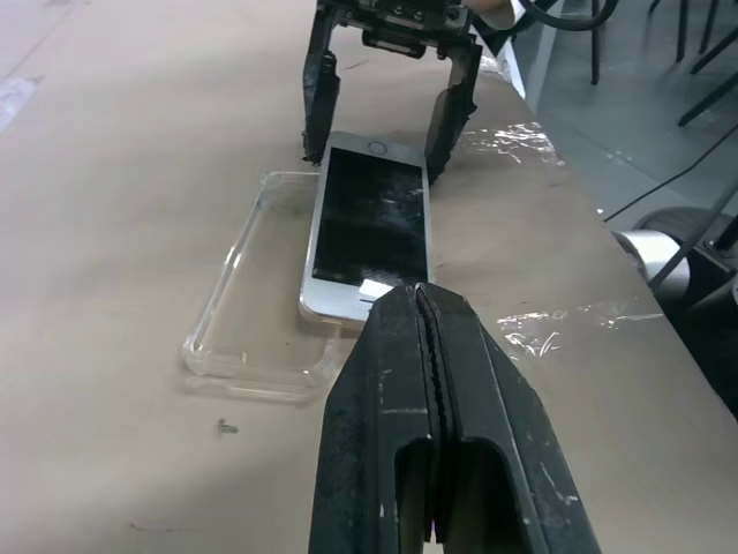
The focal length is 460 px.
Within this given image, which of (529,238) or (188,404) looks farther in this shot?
(529,238)

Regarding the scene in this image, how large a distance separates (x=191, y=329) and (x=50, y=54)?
0.308 m

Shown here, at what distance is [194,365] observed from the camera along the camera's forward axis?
0.567 feet

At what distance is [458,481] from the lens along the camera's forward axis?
0.061 meters

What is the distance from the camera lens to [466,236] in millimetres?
215

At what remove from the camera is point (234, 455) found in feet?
0.490

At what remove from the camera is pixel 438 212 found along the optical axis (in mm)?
226

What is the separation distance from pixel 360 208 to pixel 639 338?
12.7 cm

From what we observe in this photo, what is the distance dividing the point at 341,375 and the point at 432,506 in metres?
0.023

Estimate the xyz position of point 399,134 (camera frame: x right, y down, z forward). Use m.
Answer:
(0.016, -0.081, 0.259)

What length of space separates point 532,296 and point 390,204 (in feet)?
0.248

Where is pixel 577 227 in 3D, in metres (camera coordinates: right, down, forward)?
(0.098, -0.023, 0.215)

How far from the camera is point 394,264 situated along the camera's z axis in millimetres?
192

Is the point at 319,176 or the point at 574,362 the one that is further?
the point at 319,176

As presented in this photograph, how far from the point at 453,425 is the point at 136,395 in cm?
14.5

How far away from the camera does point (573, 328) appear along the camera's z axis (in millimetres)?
178

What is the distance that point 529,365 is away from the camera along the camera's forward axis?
16.9cm

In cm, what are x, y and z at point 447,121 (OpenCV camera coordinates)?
(3.8, -7.6, 22.5)

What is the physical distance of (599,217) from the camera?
219 mm

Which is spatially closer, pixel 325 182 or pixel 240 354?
pixel 240 354

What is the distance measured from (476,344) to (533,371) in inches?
4.25
